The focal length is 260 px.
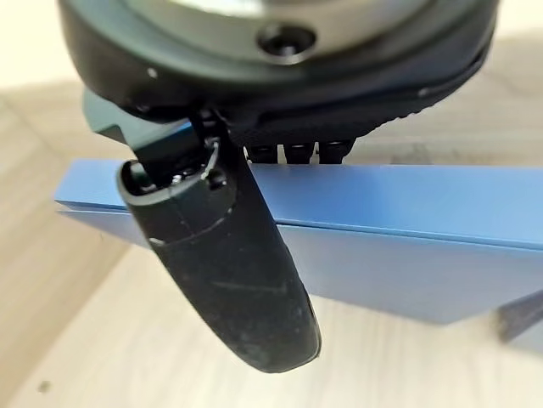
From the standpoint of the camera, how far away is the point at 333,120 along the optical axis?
60 mm

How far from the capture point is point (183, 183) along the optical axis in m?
0.063

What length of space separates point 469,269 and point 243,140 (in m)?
0.117

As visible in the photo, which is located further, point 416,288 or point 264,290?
point 416,288

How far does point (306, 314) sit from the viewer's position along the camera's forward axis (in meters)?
0.103

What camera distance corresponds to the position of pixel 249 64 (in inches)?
1.86

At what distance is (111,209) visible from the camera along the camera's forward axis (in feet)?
0.489

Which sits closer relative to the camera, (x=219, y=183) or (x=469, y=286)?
(x=219, y=183)

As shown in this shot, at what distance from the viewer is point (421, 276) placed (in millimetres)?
147

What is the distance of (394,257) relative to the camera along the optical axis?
0.123 m

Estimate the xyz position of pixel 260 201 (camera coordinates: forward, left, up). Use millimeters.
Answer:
(78, 3, 4)

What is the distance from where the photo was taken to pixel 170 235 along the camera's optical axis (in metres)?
0.069

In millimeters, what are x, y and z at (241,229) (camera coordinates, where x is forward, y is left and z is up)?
(73, 8, -5)

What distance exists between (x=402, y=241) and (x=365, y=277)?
0.072m

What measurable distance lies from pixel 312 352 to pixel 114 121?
0.373 feet

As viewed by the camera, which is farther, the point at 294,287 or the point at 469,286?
the point at 469,286

